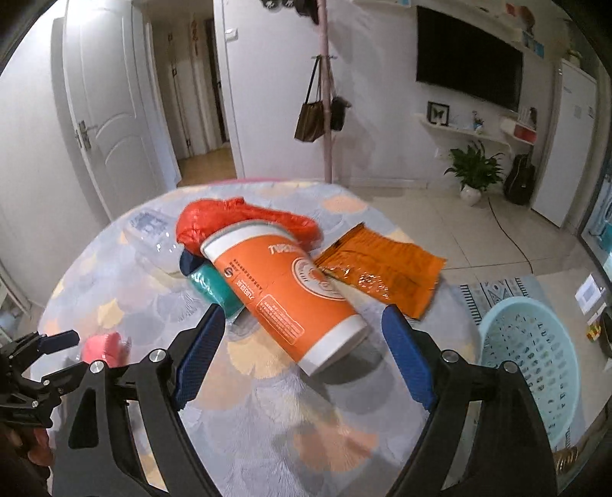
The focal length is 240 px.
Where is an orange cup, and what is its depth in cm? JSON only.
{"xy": [292, 299], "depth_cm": 13.7}
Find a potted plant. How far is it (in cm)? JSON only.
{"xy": [479, 171], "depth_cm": 133.0}
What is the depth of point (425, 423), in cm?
11.3
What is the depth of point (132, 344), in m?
0.17
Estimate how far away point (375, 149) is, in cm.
159.3
